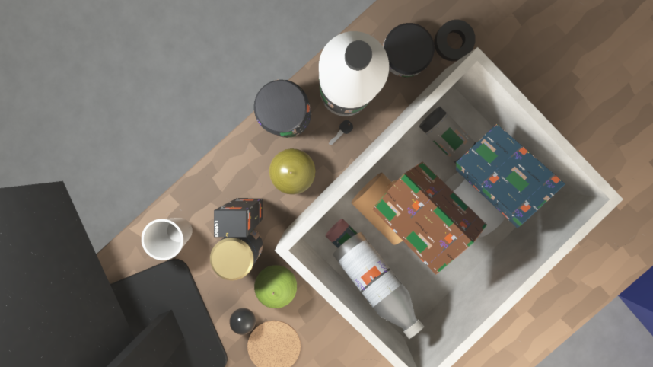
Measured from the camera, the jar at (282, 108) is 28 in away.
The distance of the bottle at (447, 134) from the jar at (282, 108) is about 11 in.
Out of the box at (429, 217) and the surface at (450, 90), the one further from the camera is the surface at (450, 90).
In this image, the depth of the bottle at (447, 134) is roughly 31 in.
